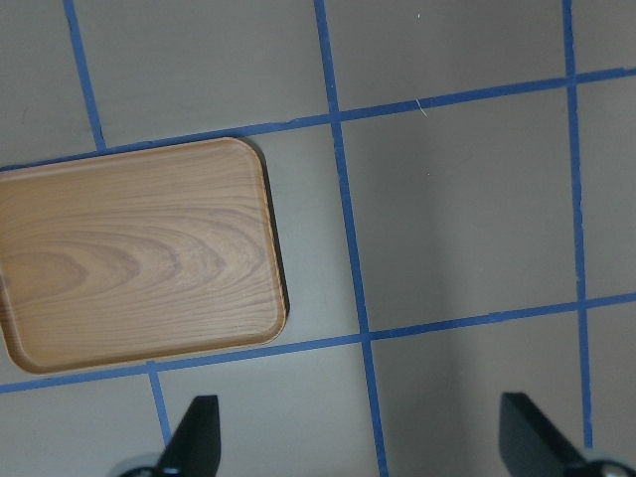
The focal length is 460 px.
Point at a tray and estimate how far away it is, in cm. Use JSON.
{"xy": [137, 255], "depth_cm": 49.3}
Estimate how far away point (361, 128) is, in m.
0.47
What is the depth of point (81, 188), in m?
0.48
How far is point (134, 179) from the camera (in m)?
0.48
